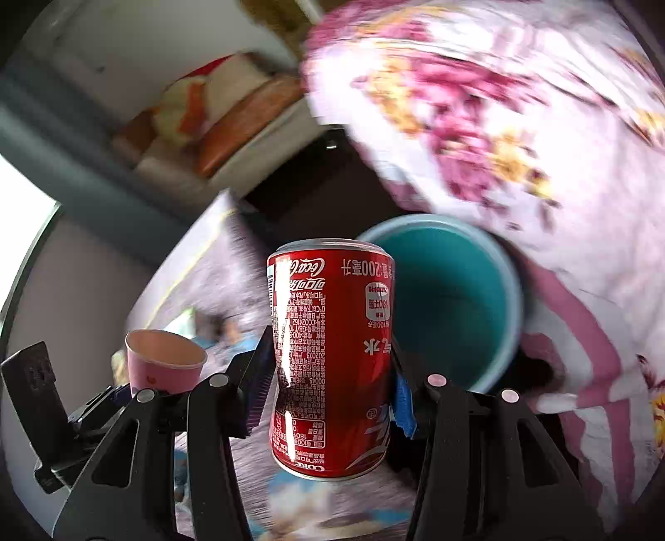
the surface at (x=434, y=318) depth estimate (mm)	423
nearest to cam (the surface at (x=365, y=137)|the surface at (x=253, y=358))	surface at (x=253, y=358)
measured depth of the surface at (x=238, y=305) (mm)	319
